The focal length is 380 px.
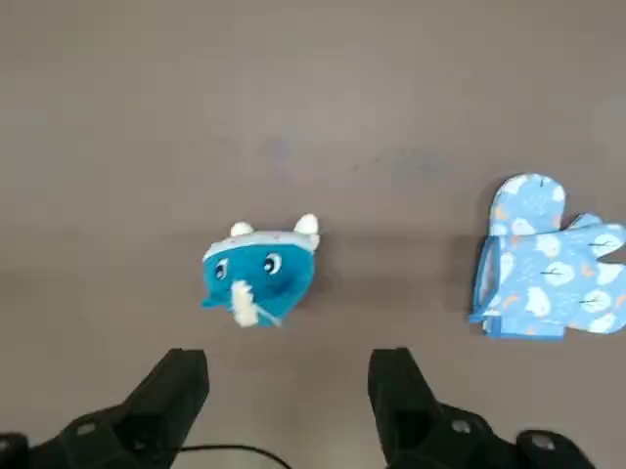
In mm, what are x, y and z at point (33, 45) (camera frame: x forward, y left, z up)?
(554, 416, 285)

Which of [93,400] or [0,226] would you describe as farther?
[93,400]

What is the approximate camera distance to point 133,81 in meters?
0.56

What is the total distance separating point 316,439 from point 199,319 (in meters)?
0.30

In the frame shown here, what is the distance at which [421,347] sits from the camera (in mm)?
630

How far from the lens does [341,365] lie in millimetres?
639

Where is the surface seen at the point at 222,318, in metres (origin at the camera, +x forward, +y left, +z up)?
(0.627, 0.155, -0.132)

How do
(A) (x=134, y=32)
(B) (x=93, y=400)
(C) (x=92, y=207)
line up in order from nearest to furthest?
(A) (x=134, y=32), (C) (x=92, y=207), (B) (x=93, y=400)

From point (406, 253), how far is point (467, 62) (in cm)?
29.7

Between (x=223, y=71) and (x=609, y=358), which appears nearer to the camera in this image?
(x=223, y=71)

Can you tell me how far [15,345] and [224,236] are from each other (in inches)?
16.43

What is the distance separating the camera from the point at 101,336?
2.094 ft

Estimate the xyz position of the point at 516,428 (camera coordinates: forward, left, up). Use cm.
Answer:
(65.5, -35.1, -33.2)

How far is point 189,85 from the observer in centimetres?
56.0

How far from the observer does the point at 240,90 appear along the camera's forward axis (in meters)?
0.56

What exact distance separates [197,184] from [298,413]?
0.43m

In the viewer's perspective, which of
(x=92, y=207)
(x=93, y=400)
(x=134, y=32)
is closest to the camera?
(x=134, y=32)

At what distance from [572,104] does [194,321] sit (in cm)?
67.9

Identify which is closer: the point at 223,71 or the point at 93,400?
the point at 223,71

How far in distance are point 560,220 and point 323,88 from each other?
420 mm

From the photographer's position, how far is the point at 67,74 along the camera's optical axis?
1.840 feet

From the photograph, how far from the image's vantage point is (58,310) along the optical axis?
631 millimetres

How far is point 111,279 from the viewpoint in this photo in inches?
24.36
